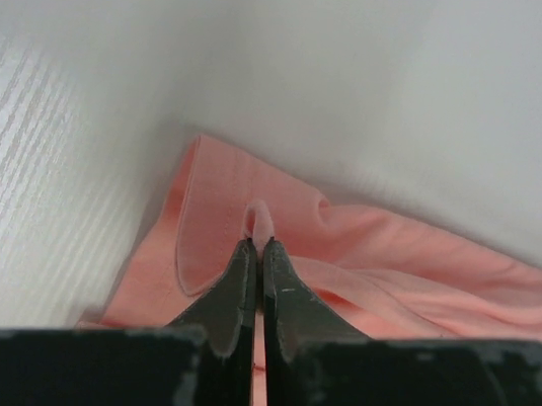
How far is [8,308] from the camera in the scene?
0.187 metres

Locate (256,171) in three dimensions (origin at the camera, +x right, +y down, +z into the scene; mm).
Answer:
(-7, -15, 208)

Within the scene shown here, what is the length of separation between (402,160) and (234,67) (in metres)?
0.108

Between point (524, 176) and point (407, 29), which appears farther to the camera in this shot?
point (524, 176)

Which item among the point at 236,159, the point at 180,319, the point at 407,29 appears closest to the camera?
the point at 180,319

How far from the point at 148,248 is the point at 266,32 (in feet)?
0.369

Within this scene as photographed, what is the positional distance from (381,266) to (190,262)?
0.365 feet

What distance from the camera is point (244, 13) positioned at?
0.632 ft

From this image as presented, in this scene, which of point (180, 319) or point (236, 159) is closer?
point (180, 319)

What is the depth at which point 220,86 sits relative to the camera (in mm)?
197

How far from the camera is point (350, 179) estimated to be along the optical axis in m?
0.235

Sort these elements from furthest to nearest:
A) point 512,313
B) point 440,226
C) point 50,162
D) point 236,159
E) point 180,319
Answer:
point 512,313, point 440,226, point 236,159, point 50,162, point 180,319

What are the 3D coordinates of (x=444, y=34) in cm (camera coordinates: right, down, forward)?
(9.3, -9.0, 23.4)

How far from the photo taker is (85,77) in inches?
6.92

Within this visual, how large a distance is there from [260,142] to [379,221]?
8.1 centimetres

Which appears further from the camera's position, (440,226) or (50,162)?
(440,226)

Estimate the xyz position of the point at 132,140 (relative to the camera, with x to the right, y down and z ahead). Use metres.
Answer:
(-0.060, -0.027, 0.188)

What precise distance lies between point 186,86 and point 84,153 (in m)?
0.052

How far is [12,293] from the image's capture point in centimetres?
18.6

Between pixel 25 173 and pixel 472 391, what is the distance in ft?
0.611

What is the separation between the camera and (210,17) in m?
0.188

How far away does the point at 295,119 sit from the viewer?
0.214 metres

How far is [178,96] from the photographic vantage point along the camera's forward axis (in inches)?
7.52
